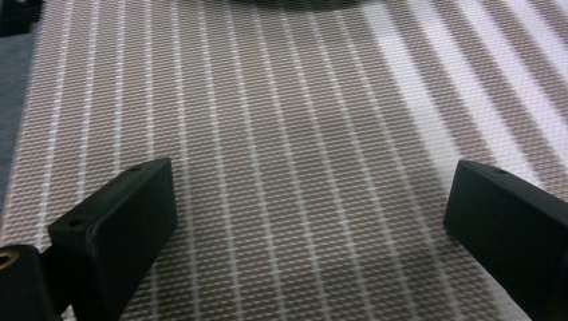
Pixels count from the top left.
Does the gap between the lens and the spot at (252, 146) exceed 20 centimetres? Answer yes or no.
No
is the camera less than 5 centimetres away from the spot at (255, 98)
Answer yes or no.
No
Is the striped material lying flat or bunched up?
It's lying flat.
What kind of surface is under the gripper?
a striped woven mat or cloth
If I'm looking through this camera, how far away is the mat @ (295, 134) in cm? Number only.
11.1
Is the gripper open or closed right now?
open
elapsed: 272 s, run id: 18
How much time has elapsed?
272 s
